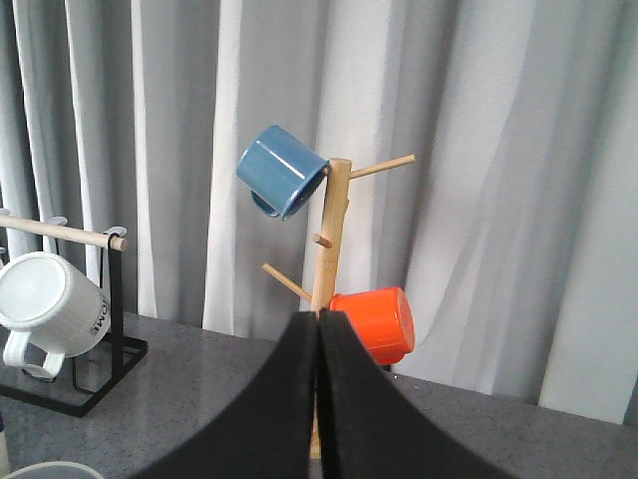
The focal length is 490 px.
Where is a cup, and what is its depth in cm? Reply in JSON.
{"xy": [54, 309], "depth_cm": 46.0}
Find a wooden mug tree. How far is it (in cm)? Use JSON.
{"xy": [340, 172], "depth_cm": 45.9}
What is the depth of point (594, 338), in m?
0.56
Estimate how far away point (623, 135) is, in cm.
50.2
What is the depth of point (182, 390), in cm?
56.7
